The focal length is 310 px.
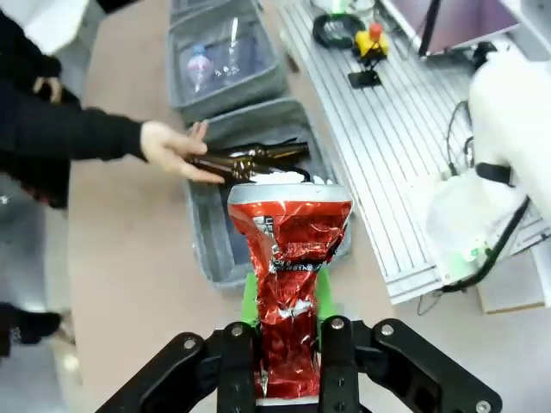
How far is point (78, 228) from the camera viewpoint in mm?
582

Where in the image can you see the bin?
(206,233)

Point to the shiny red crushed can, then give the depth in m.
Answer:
[289,250], 0.106 m

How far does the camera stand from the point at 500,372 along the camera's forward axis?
37.51 inches

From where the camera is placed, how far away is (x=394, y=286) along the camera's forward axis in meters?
0.607

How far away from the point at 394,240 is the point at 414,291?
0.117 meters

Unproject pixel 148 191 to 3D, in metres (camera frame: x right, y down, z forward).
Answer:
(-0.252, -0.039, 0.586)

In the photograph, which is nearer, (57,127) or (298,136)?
(57,127)

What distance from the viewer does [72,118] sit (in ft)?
1.351

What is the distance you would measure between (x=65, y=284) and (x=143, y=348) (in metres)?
1.353

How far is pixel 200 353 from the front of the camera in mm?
98

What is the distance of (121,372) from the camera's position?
469 mm

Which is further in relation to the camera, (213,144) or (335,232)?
(213,144)

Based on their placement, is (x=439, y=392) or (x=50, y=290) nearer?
(x=439, y=392)

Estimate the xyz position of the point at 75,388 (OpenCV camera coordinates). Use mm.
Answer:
(-1091, 968, 1253)

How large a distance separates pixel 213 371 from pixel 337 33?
3.203 ft

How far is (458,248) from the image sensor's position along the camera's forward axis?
56.4 centimetres

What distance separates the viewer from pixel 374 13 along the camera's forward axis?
0.846 meters

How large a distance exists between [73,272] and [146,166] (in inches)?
10.84
